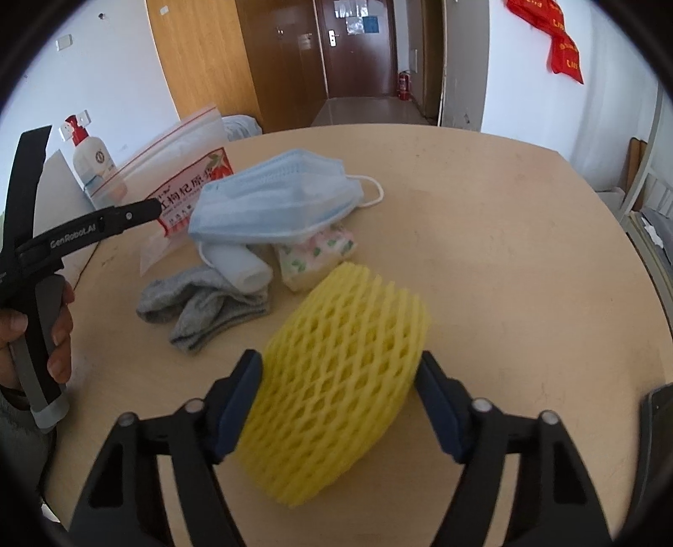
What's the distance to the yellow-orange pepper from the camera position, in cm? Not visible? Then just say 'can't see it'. can't see it
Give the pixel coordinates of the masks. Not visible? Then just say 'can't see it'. column 278, row 202
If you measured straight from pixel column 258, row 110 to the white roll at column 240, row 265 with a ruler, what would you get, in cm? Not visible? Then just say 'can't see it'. 157.5 cm
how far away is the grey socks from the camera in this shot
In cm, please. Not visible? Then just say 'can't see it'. 13.4 cm
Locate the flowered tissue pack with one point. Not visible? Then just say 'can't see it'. column 316, row 257
